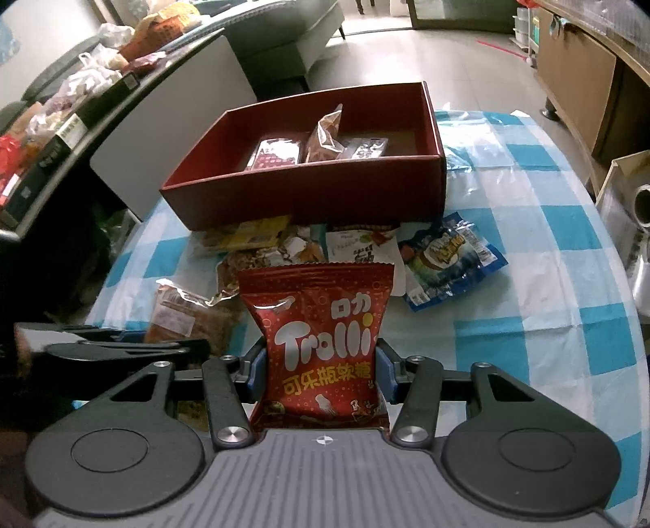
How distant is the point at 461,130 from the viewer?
326 mm

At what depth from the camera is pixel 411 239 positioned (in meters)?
0.24

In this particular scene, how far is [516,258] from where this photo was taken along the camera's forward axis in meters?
0.21

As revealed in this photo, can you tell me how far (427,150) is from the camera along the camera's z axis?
0.29 meters

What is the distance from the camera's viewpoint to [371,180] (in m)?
0.23

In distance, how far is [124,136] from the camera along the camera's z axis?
0.44 meters

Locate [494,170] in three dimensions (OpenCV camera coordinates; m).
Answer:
(0.180, -0.111, 0.271)

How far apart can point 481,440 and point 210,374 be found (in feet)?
0.24

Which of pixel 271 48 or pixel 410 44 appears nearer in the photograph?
pixel 271 48

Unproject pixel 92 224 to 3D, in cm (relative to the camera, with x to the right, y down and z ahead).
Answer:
(-43.7, -9.5, 44.2)

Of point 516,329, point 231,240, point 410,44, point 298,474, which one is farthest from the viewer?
point 410,44

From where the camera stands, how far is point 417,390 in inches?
2.96

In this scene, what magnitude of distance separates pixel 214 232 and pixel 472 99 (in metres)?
0.90

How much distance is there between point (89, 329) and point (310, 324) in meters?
0.19

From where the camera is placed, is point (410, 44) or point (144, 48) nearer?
point (144, 48)

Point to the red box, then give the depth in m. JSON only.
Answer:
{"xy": [309, 199], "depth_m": 0.259}

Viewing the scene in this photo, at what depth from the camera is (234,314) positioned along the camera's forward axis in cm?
24.9

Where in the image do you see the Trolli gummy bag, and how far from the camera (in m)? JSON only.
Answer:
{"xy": [321, 345], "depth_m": 0.123}

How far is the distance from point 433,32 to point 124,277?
1.80 m
